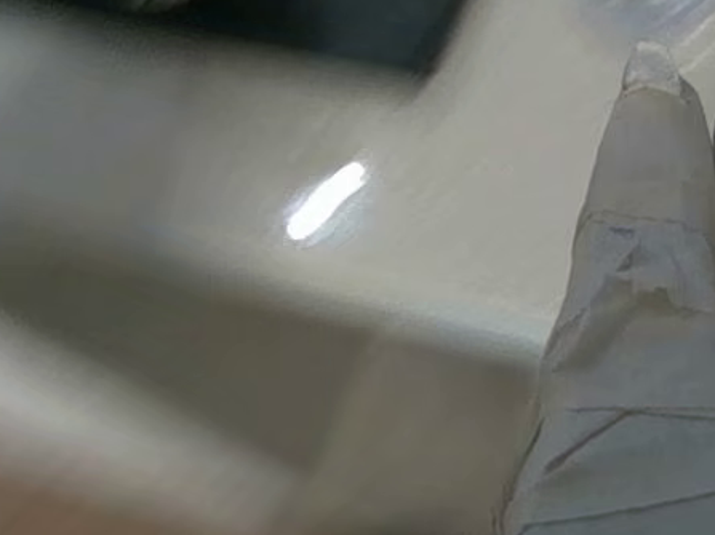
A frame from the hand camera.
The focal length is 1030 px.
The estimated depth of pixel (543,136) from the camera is 16.2 inches.
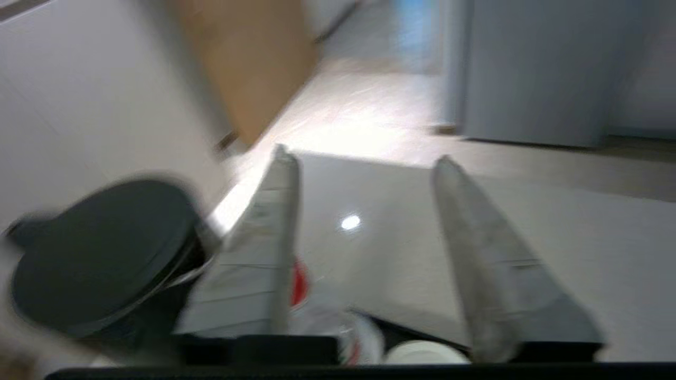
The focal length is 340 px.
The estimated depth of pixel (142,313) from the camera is 8.7 inches.
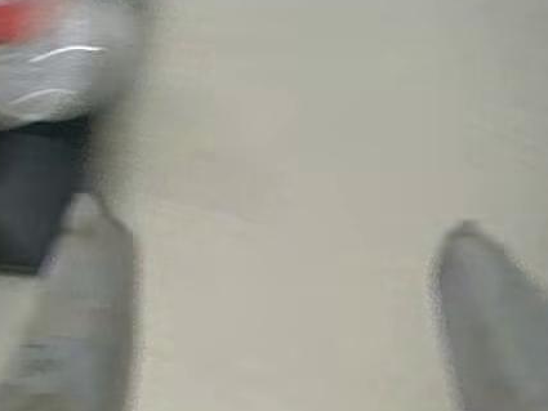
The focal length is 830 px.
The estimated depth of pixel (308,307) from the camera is 18.0 inches.
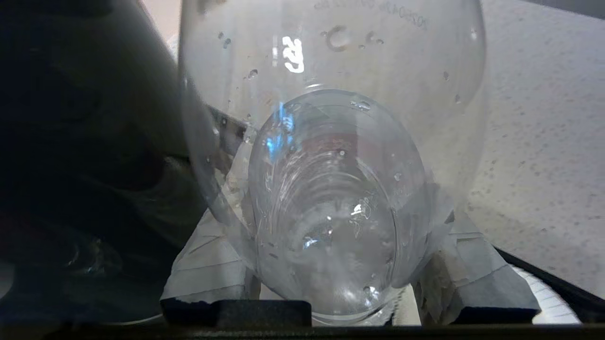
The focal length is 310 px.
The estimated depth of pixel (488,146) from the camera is 9.8 inches.
